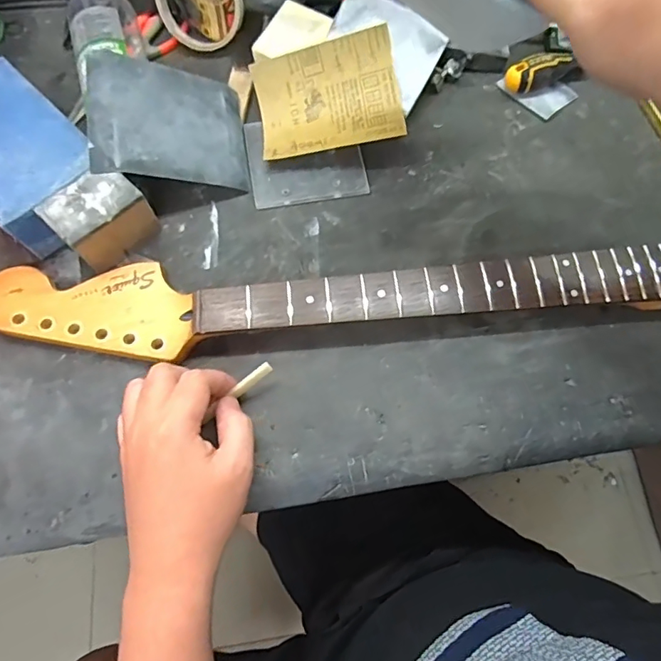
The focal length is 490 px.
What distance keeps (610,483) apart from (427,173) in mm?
954

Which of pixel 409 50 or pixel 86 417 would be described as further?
pixel 409 50

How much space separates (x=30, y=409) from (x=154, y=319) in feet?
0.401

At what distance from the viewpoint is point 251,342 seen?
1.414 feet

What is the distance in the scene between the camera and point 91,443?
1.320 feet

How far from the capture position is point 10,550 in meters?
0.376

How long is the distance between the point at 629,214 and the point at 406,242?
231 millimetres

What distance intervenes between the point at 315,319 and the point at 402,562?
0.249m

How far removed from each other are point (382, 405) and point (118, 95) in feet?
1.164

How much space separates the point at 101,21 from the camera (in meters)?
0.475

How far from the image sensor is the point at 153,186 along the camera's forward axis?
49.4cm

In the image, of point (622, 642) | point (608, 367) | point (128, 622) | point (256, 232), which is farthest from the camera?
point (256, 232)

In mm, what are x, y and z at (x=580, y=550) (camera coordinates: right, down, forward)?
(565, 496, 1041)

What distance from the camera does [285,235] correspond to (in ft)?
1.534

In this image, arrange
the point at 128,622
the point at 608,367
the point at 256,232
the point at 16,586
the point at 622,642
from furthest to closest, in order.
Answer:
the point at 16,586, the point at 256,232, the point at 608,367, the point at 128,622, the point at 622,642

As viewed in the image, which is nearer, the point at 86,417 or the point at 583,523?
the point at 86,417

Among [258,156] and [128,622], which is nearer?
[128,622]

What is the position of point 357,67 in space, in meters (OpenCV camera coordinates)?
(0.028, -0.258, 0.485)

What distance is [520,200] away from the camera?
471 millimetres

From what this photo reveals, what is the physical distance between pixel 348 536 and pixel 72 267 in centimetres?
36.4

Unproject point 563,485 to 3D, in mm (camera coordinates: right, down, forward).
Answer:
(541, 359, 1081)

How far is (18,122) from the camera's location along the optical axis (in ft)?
1.484

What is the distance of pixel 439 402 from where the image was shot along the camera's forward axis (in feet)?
1.326
